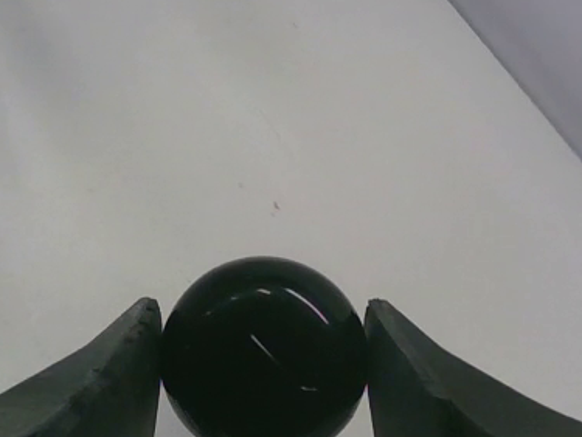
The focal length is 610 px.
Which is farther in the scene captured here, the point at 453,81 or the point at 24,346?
the point at 453,81

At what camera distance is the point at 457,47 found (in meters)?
0.56

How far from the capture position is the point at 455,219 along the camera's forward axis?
0.46m

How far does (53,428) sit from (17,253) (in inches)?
11.65

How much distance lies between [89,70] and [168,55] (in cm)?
6.0

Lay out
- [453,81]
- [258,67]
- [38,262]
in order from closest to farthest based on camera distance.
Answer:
[38,262], [258,67], [453,81]

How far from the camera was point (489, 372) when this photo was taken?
40.9 centimetres

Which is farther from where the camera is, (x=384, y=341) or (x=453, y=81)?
(x=453, y=81)

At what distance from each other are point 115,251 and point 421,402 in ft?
0.96

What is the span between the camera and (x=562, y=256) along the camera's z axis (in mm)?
484

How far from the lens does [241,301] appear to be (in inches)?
5.19

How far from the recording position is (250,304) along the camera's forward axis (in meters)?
0.13

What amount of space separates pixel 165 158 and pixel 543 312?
0.974 ft

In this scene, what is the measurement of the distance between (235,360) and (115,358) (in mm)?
35

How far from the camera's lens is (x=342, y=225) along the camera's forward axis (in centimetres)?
42.5

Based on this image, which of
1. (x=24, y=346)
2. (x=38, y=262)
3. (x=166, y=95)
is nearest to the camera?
(x=24, y=346)

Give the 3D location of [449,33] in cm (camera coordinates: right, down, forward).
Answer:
(14.6, -17.1, 56.8)

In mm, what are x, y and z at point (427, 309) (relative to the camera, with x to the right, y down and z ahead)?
(94, 63, 417)

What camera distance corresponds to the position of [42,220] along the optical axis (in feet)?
1.16

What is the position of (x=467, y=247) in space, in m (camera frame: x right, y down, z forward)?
(0.132, 0.022, 0.454)

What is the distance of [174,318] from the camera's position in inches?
5.36

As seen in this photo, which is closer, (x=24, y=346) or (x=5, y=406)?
(x=5, y=406)

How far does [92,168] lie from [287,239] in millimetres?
134
